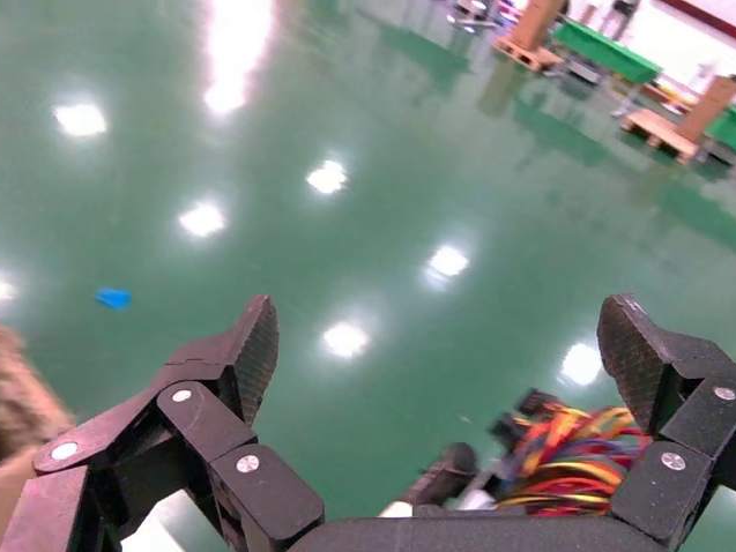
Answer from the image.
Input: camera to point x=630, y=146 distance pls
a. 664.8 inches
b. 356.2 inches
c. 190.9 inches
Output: c
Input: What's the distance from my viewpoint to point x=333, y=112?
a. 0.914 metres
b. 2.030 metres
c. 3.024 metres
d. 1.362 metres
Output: c
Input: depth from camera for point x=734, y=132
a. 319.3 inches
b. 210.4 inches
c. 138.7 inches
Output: b
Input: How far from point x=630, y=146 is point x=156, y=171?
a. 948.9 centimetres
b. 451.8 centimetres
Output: b
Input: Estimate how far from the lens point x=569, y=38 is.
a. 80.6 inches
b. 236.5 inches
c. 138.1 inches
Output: b
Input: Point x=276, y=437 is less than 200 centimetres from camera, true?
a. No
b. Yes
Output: b
